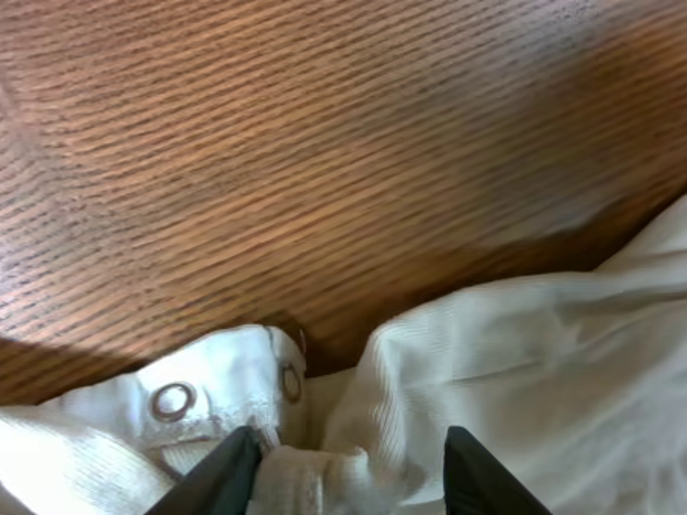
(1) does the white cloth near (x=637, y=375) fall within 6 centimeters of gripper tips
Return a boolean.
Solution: False
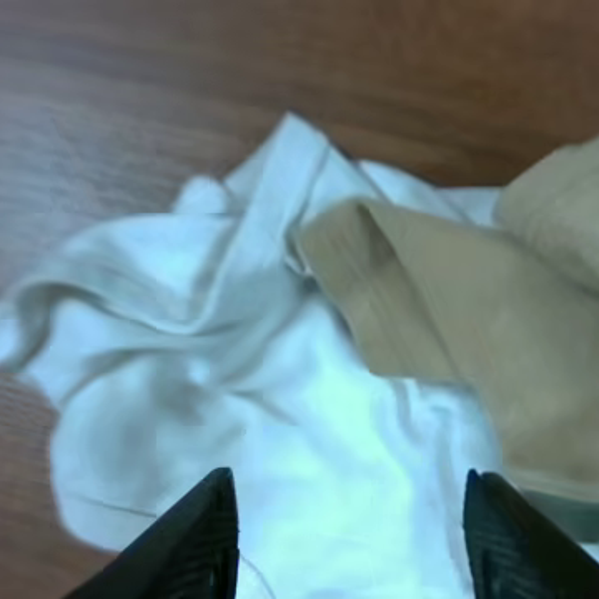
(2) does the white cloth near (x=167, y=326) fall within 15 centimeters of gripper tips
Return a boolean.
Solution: True
